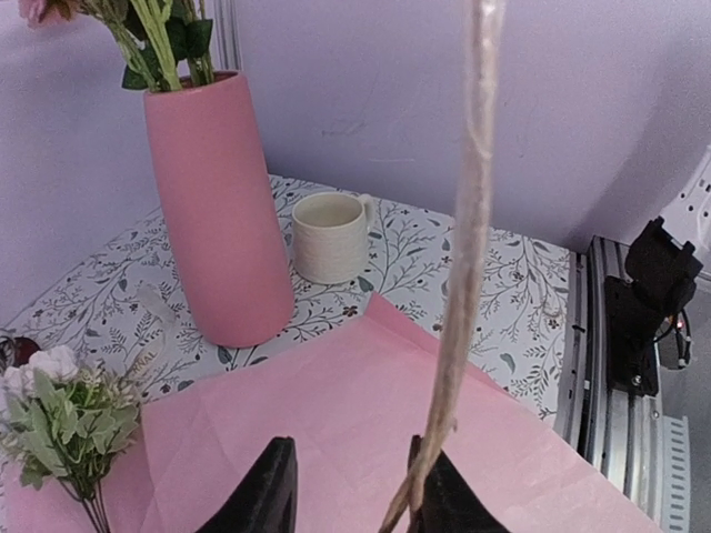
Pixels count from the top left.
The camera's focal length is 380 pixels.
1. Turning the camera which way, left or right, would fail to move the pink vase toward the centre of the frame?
right
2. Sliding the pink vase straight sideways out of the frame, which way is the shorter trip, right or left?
left
